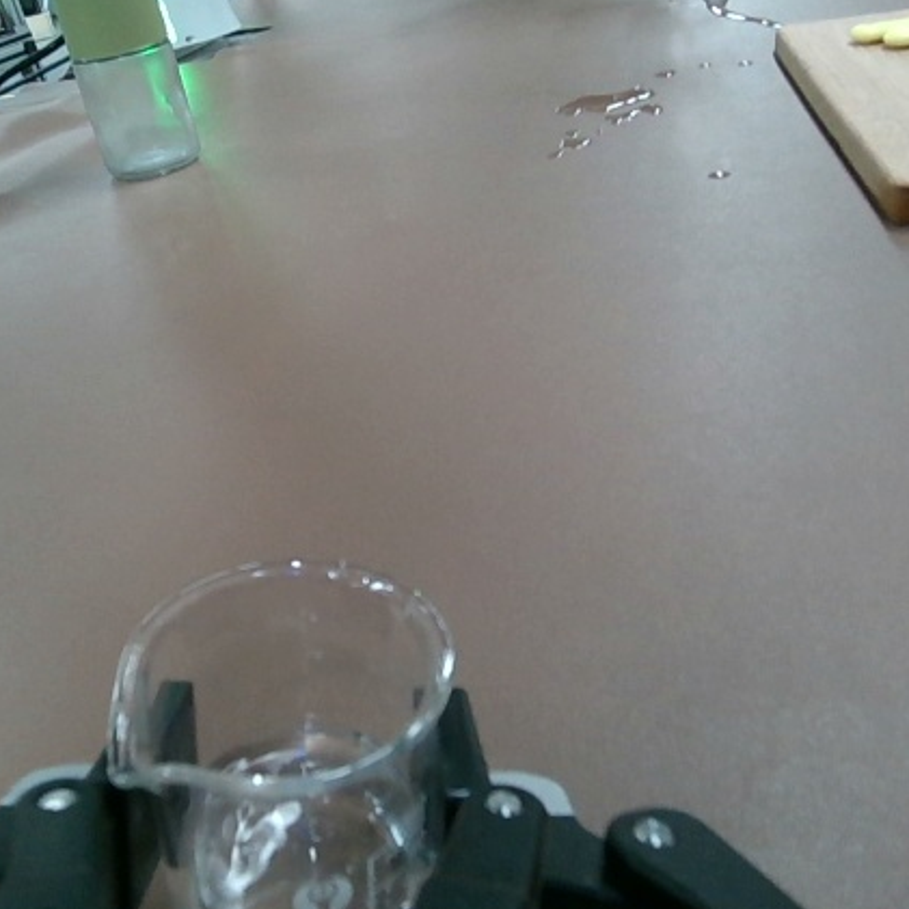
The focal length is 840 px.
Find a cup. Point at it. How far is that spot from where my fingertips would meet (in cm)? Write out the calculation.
Where the fingertips would meet: at (310, 730), depth ≈ 16.4 cm
Cup: at (281, 692), depth ≈ 16.8 cm
Ahead = object depth − fingertip depth = 16.8 − 16.4 = 0.4 cm
Right of the fingertips ≈ -0.6 cm
Down from the fingertips ≈ -0.6 cm
Distance = √(ahead² + right² + down²) = √(0.4² + (-0.6)² + (-0.6)²) = 0.9 cm
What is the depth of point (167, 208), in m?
0.533
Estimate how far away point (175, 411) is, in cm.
31.4
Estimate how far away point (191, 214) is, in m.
0.511
